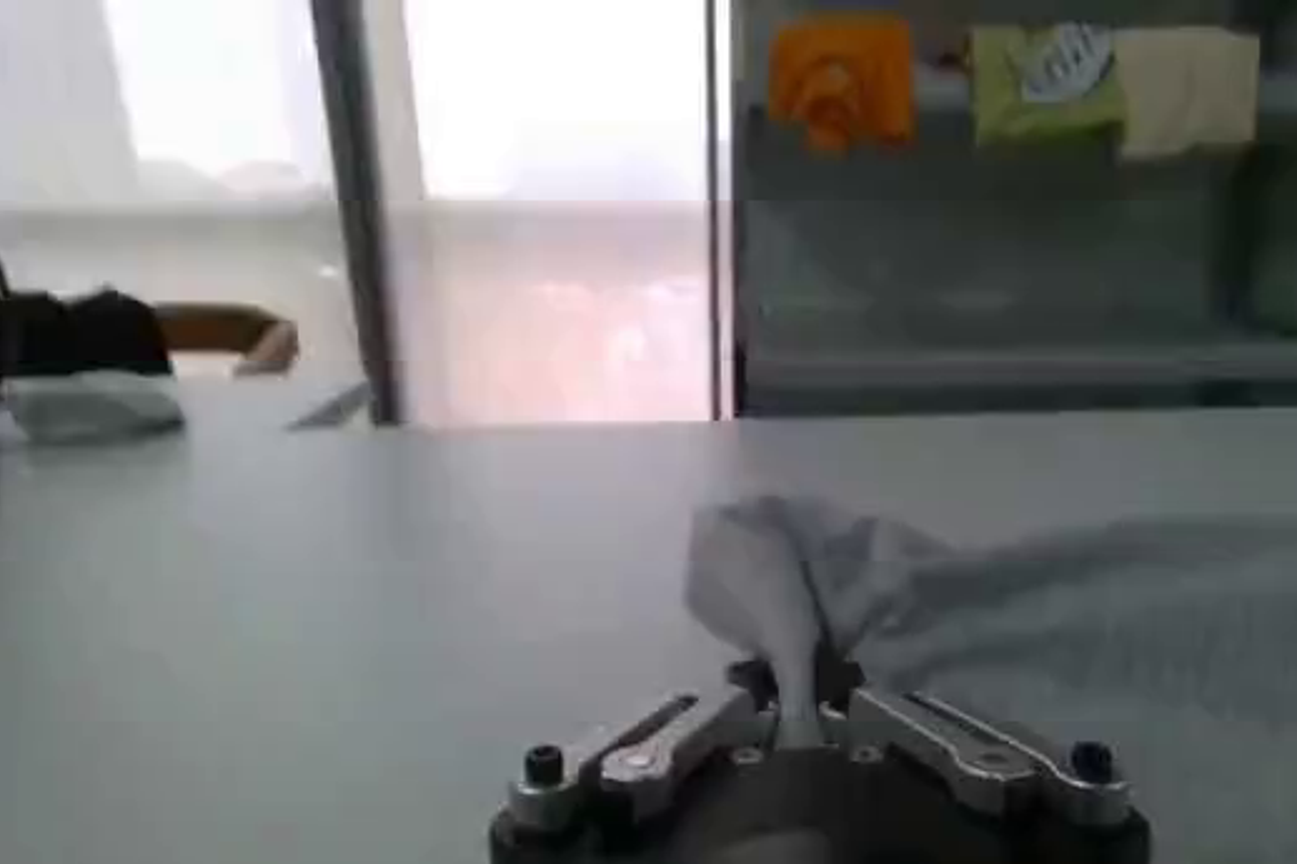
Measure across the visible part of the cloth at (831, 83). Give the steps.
Real size ≈ 18.2 cm
Edges: (768, 86), (913, 81)
Apparent size = √((913 − 768)² + (86 − 81)²) = 145 px
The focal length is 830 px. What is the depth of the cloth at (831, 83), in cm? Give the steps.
Depth = focal length × real size / apparent size = 830 × 18.2 / 145 = 104.2 cm
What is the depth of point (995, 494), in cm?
45.7
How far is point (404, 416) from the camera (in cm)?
173.9
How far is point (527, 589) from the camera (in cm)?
35.2
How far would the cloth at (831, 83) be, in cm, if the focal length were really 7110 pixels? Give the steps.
Depth = focal length × real size / apparent size = 7110 × 18.2 / 145 = 892.4 cm
